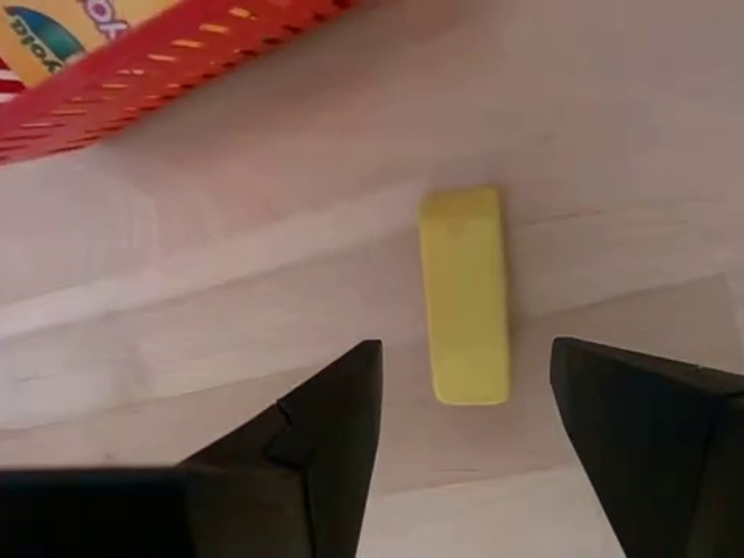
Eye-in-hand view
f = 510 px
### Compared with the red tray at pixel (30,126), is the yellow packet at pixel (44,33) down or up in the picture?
up

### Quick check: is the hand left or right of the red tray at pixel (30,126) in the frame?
right

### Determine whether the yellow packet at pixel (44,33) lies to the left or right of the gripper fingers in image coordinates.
left

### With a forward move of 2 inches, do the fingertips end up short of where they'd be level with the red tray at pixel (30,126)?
nope

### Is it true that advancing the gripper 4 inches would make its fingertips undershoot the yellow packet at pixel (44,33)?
nope

